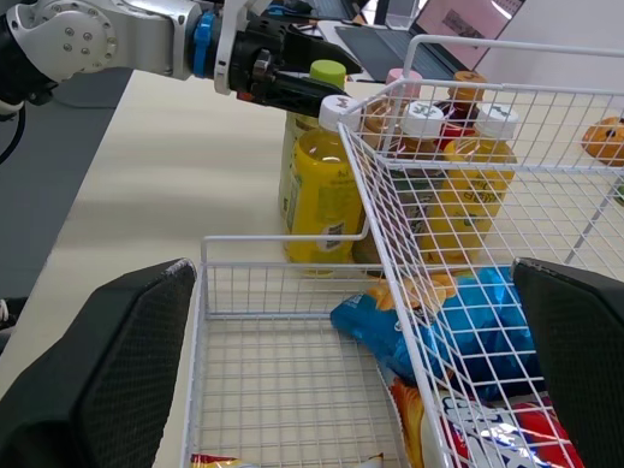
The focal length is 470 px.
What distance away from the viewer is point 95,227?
42.1 cm

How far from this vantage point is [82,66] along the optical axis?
1.150ft

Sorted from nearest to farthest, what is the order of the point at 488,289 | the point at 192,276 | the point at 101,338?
the point at 101,338 → the point at 192,276 → the point at 488,289

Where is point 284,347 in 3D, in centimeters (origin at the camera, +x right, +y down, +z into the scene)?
(-2.0, 8.3, 34.9)

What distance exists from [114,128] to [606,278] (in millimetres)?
567

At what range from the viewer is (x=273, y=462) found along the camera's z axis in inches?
11.17

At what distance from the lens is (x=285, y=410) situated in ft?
1.01

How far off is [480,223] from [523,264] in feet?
0.97

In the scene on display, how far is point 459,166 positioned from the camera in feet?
0.96

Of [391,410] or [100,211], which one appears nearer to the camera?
[391,410]

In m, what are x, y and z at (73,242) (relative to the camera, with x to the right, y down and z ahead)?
(-0.203, 0.007, 0.404)

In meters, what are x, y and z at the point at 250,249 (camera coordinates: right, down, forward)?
(-0.054, 0.014, 0.420)

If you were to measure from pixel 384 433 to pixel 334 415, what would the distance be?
0.03 m

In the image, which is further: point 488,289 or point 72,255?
point 72,255

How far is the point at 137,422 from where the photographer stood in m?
0.07

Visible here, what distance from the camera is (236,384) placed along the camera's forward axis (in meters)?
0.32

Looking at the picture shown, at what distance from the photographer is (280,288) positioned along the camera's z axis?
1.285ft

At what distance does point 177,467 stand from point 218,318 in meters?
0.11

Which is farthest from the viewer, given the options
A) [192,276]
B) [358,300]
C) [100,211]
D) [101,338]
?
[100,211]

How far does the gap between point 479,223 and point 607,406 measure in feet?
1.06

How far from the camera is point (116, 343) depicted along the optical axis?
0.213 feet

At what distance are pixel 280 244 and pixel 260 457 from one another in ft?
0.62

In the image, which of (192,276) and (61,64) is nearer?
(192,276)
